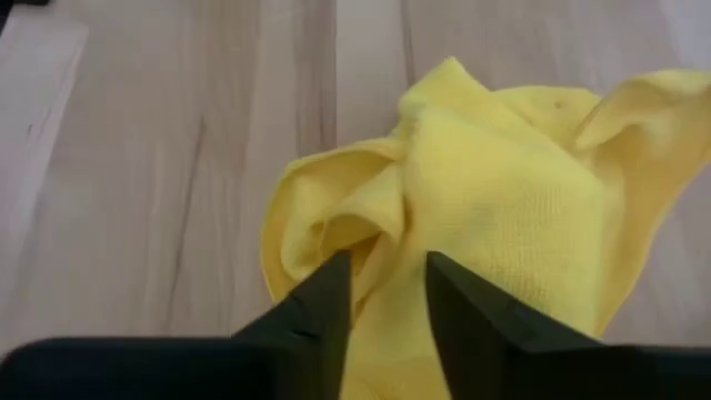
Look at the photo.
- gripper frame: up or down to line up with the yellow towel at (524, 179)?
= up
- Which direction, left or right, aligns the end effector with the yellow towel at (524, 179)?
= right
